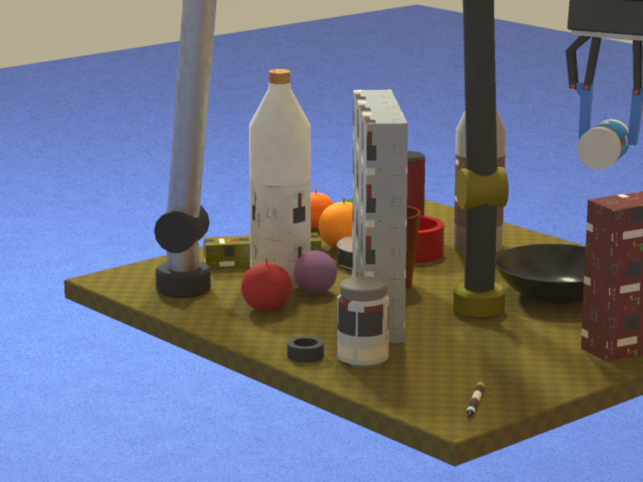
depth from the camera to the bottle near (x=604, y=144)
193 centimetres.

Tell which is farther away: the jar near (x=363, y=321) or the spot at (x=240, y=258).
The spot at (x=240, y=258).

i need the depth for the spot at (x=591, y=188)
565 centimetres.

